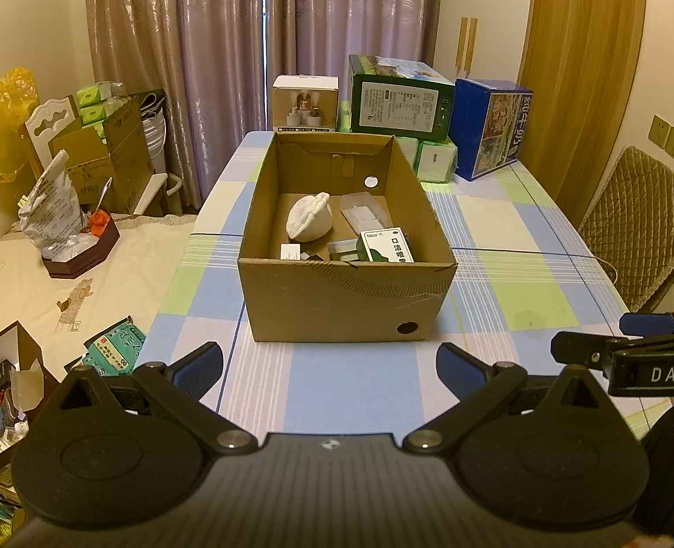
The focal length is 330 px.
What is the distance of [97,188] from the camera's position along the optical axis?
937mm

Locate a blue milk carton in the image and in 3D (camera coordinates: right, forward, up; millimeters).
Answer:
(492, 128), at (357, 636, 331)

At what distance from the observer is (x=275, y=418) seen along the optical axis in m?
0.318

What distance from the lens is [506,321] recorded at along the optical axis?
1.398 ft

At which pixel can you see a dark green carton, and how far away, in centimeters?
(400, 104), 57.1 centimeters

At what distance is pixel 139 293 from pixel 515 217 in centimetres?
93.9

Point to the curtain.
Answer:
(217,75)

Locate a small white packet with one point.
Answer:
[290,251]

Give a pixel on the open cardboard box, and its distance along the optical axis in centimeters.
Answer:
(343, 299), 33.1 centimeters

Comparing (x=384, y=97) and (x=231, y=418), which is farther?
(x=384, y=97)

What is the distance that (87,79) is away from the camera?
1.202m

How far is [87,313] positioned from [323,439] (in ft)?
3.062

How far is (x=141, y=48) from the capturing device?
1187 millimetres

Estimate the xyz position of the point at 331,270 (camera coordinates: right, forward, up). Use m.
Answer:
(-0.005, 0.302, 0.003)

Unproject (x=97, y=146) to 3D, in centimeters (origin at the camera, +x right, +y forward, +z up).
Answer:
(-82.9, 84.6, 43.7)

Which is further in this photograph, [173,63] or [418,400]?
[173,63]

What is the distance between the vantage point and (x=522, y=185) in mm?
728

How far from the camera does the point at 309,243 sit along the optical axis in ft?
1.715

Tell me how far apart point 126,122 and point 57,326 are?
82.3cm

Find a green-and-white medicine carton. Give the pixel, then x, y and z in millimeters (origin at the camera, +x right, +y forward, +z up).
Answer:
(386,246), at (63, 407, 34)

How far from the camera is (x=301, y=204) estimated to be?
1.655 feet

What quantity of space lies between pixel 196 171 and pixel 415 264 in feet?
5.759

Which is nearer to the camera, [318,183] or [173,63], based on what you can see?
[318,183]
